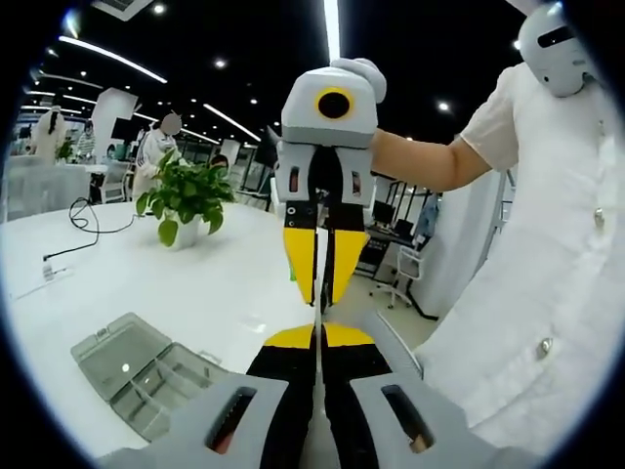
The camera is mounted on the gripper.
Compared to the surface at (x=288, y=124), how much farther from the lens is the surface at (x=448, y=244)? Reply in plain English.
The surface at (x=448, y=244) sits 75.5 in further back.

Tell me the distance from the viewpoint to the surface at (x=416, y=368). Reply in plain English.
Maybe 6.9 in.

What distance separates the surface at (x=284, y=145) from the camera? Reply in plain English.
Somewhere near 6.4 in.

Between the surface at (x=472, y=144) and the surface at (x=152, y=272), what's closest to the camera? Reply in plain English.
the surface at (x=472, y=144)

So how far is the surface at (x=416, y=368) from the surface at (x=343, y=164)? Reply in plain English.
approx 9.0 in

Length of the straight line joining the surface at (x=288, y=124) and the surface at (x=472, y=144)? Reply in plain English.
Somewhere around 12.3 in.

If I'm looking through this camera, how far away is the surface at (x=343, y=164)? Reply in plain English.
6.3 in from the camera.

